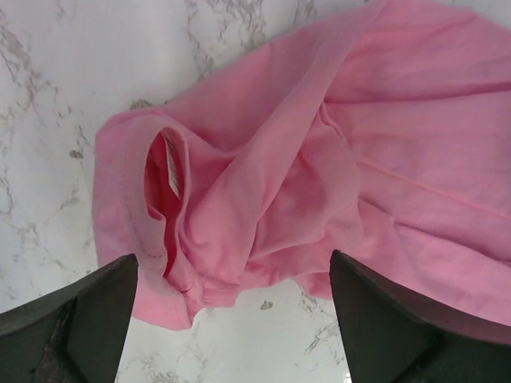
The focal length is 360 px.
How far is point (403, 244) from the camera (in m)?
0.280
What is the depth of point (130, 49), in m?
0.249
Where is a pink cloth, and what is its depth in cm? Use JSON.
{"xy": [362, 136], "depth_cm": 26.1}
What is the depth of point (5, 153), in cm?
26.5
